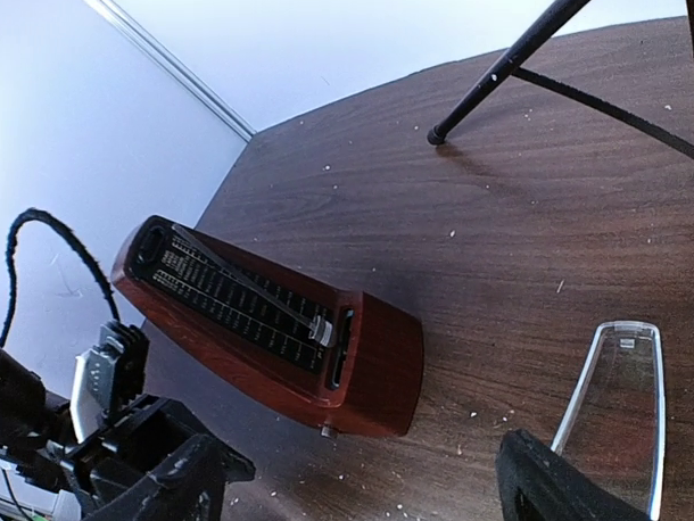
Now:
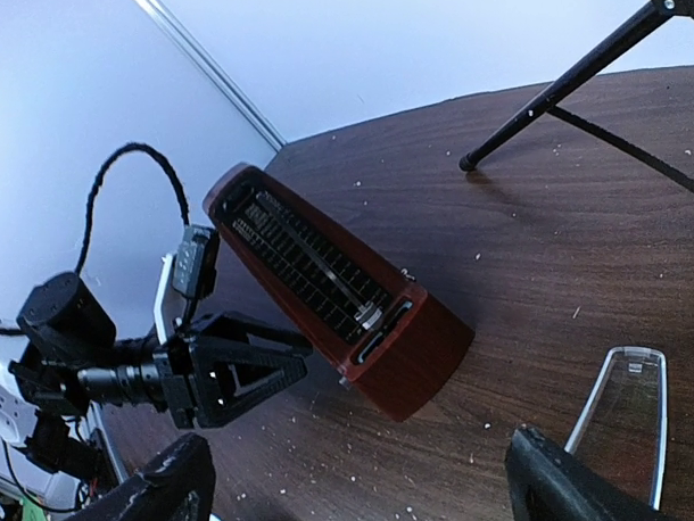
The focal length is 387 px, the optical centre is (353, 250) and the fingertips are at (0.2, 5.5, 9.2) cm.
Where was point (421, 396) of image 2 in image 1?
[406, 395]
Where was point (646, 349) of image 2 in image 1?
[638, 323]
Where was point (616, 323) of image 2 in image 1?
[603, 295]
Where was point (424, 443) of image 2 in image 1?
[410, 436]
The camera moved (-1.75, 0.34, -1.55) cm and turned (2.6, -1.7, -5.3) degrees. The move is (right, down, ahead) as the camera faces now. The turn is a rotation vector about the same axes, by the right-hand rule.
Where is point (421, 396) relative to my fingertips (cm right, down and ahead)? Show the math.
In image 1: (406, 395)
Lens distortion: too large to triangulate
Depth ~ 26.4 cm
Right of the camera ~ 4.9 cm
Down from the camera ~ 10.6 cm
Offset = (right, down, depth) - fingertips = (4.9, 10.6, 26.4) - (0.2, 5.5, 9.2) = (4.7, 5.1, 17.2) cm
Between the fingers? no
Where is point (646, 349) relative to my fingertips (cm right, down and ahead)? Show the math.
In image 1: (638, 323)
Lens distortion: too large to triangulate
Depth ~ 18.1 cm
Right of the camera ~ 17.7 cm
Down from the camera ~ 6.0 cm
Offset = (right, down, depth) - fingertips = (17.7, 6.0, 18.1) - (0.2, 5.5, 9.2) = (17.5, 0.5, 8.9) cm
Between the fingers? no
